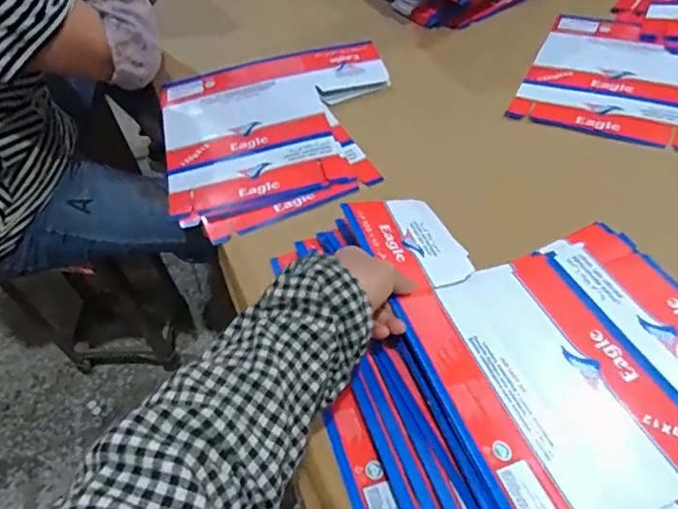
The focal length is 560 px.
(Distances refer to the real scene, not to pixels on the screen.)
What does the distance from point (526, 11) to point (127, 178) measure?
737 millimetres

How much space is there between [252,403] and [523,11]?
35.40 inches

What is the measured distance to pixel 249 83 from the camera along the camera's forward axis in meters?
0.868

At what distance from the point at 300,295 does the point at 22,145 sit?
0.680m

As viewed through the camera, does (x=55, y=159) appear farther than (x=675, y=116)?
Yes

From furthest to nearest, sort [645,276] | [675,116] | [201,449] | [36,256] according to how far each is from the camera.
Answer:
[36,256], [675,116], [645,276], [201,449]

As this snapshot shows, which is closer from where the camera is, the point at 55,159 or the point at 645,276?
the point at 645,276

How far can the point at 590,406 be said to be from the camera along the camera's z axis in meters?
0.480

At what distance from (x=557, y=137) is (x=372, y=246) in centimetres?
36.6

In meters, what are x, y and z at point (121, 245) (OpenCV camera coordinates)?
(-0.367, -0.015, 0.926)

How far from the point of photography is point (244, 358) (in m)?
0.353

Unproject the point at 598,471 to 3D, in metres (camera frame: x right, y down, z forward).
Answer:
(0.200, 0.168, 0.440)

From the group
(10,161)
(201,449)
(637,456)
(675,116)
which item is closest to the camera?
(201,449)

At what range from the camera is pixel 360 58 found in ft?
2.874

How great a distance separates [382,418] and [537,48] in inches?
26.64

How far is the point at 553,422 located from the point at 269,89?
0.613 meters

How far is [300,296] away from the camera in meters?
0.394

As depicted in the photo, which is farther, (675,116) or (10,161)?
(10,161)

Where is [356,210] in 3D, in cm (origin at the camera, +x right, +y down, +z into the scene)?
(1.7, -4.4, 56.5)

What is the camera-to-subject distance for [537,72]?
0.847 m

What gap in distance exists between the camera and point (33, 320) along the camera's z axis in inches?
62.28

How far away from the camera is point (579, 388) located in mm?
490

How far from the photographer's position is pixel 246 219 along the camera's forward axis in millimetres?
709
